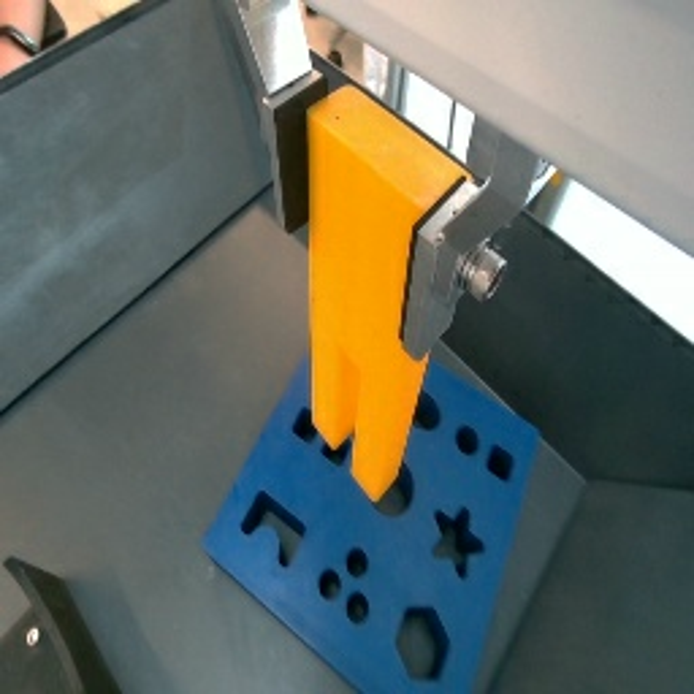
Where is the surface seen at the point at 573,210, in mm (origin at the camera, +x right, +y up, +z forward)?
(262, 115, 469)

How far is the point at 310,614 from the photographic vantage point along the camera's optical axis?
33.9cm

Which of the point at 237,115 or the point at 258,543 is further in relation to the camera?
the point at 237,115

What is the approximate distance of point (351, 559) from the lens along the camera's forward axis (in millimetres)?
373

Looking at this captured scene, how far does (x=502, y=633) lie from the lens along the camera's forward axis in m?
0.378

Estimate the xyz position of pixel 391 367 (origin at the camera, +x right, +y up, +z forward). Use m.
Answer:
(0.021, -0.006, 0.168)

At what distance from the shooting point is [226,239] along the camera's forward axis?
56.2cm

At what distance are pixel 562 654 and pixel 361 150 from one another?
0.363 m

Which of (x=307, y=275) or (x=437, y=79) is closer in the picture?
(x=437, y=79)

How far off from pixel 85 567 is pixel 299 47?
41.7 cm

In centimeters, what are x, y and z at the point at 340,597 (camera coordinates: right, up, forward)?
(0.1, -15.4, 34.5)

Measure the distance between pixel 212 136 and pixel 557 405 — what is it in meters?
0.482

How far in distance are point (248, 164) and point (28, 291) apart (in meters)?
0.286

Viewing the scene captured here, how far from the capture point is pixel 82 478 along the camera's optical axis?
43.1cm

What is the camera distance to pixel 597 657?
328mm

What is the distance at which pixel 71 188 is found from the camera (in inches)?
18.82

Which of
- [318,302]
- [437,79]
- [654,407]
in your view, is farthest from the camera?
[654,407]

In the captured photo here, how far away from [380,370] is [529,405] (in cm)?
33.9

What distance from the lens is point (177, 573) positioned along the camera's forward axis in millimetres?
397

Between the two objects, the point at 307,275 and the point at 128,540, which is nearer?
the point at 128,540

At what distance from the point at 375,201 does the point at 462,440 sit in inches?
12.89

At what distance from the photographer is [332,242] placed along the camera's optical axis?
0.526ft

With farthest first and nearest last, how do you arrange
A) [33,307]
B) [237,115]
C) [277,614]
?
1. [237,115]
2. [33,307]
3. [277,614]
